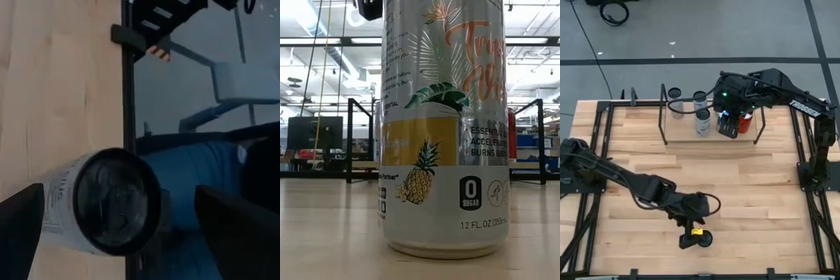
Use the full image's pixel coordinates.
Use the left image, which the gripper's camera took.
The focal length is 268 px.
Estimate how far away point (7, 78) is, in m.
0.286
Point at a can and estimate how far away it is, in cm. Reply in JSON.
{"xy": [101, 202], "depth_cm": 13.7}
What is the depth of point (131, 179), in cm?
14.9
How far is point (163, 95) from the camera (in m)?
1.604
